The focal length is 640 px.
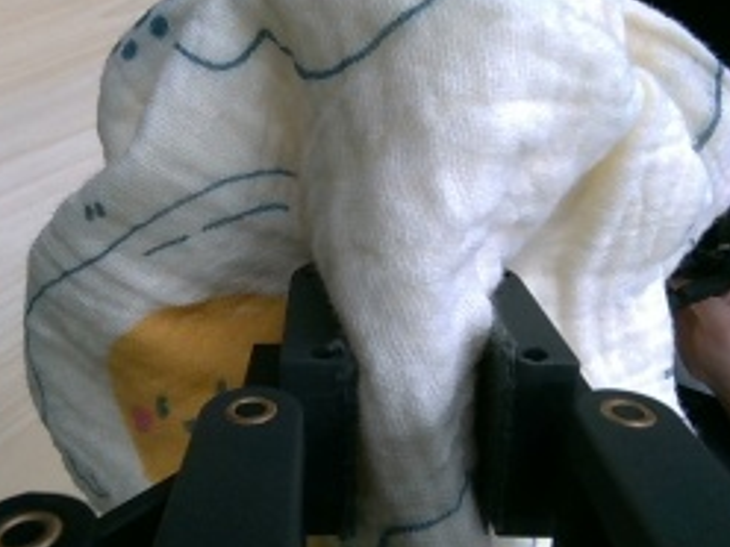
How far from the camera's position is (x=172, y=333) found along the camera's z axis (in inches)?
4.11

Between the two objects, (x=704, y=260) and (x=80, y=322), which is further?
(x=704, y=260)

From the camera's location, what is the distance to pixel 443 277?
0.081 m

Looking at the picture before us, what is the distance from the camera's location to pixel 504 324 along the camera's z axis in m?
0.083

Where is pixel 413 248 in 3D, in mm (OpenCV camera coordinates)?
(6, -3, 79)

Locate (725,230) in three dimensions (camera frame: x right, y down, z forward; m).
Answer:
(0.234, -0.028, 0.421)

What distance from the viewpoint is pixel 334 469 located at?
80 mm

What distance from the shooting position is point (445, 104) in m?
0.077

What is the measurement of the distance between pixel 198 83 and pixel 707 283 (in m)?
0.416

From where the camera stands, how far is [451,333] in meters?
0.082

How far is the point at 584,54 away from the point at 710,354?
1.566 feet

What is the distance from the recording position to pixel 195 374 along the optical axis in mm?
105

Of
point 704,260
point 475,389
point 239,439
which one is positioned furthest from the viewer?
point 704,260

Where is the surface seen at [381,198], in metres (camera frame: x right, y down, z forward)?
(0.002, -0.009, 0.080)

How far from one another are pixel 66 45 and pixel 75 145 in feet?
0.206

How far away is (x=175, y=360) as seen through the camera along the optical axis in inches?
4.10

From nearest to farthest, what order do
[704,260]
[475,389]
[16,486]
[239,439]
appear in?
[239,439]
[475,389]
[16,486]
[704,260]

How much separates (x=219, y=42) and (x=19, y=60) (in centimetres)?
29.0

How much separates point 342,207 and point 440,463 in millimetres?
35

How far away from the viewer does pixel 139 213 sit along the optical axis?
0.096m

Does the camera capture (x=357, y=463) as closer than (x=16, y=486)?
Yes

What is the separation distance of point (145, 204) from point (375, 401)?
0.046 meters
